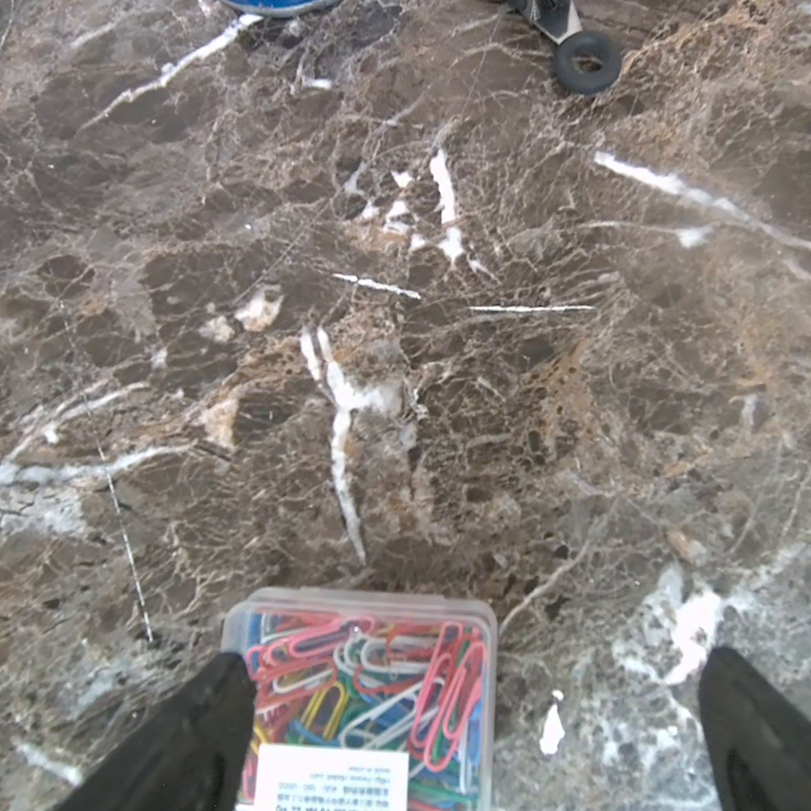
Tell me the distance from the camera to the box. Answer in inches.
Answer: 5.3 in
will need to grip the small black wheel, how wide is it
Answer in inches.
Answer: 0.9 in
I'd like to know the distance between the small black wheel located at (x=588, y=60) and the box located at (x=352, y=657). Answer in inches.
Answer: 7.6 in
